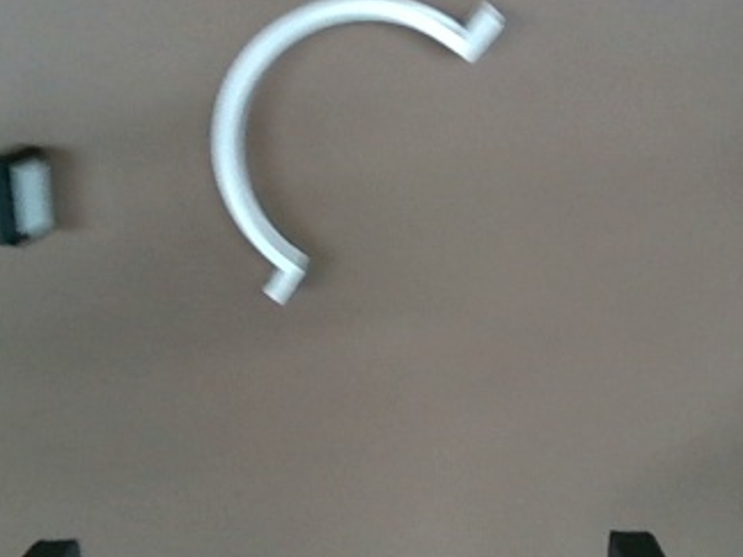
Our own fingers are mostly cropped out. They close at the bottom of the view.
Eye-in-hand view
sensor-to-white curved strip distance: 18 inches.
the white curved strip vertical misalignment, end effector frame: Up 6 inches.
